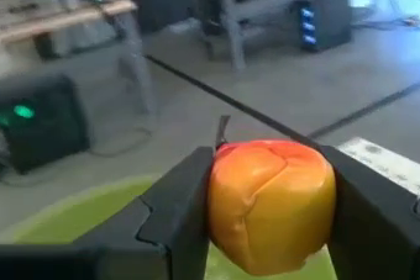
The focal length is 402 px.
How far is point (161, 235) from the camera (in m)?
0.06
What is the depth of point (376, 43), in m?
3.74
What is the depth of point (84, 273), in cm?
3.4
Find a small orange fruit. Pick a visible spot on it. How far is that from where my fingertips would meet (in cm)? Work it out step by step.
Where the fingertips would meet: at (270, 165), depth ≈ 11.0 cm
Small orange fruit: at (271, 202), depth ≈ 8.0 cm
Forward = object depth − fingertip depth = 8.0 − 11.0 = -3.0 cm
Right of the fingertips ≈ -0.3 cm
Down from the fingertips ≈ 0.2 cm
Total distance = √(forward² + right² + down²) = √((-3.0)² + (-0.3)² + 0.2²) = 3.0 cm
